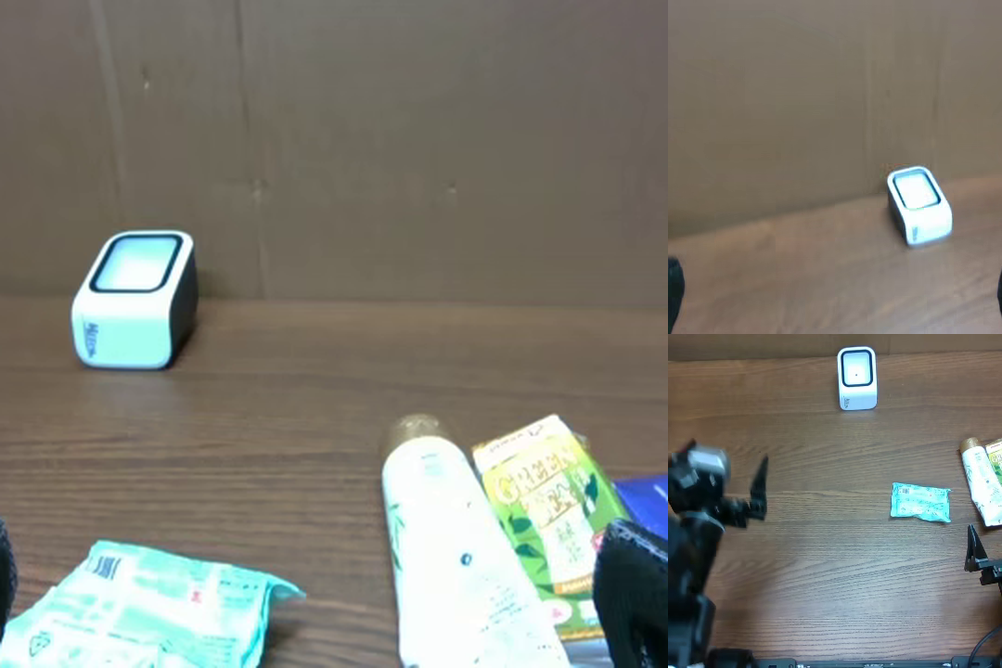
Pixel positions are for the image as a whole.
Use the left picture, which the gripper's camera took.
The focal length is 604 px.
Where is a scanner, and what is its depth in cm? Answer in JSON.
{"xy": [135, 303], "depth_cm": 51.3}
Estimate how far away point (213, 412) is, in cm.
46.6
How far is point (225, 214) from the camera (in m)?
0.628
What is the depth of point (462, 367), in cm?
50.5
